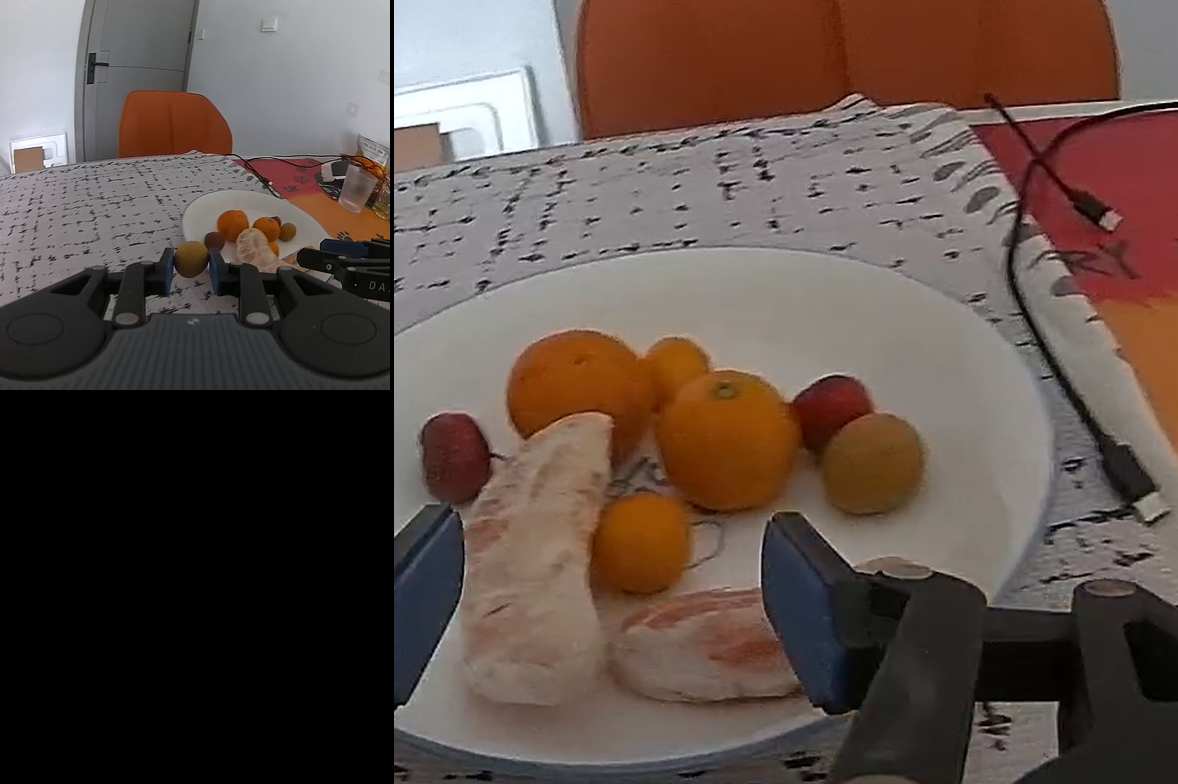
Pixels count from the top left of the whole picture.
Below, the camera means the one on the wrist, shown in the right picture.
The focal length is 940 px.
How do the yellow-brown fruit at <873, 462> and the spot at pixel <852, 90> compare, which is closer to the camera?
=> The yellow-brown fruit at <873, 462> is nearer.
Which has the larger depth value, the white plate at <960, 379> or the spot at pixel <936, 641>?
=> It's the white plate at <960, 379>.
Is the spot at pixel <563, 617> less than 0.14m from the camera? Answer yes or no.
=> no
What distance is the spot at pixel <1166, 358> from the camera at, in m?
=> Maybe 0.314m.
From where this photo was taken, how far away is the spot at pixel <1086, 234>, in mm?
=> Roughly 398mm.
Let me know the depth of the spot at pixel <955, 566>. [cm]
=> I'd say 20.1cm.
